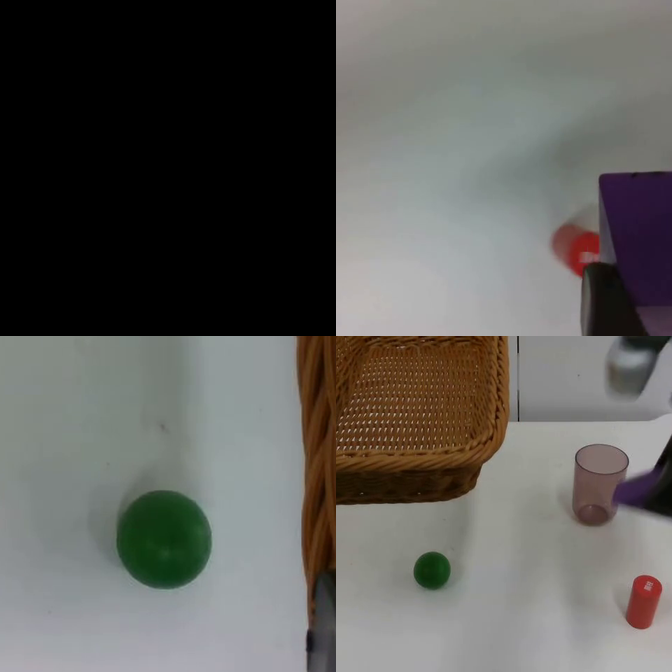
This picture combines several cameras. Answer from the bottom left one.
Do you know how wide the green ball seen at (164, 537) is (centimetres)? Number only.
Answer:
4.3
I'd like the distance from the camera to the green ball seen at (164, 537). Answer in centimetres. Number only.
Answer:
32.2
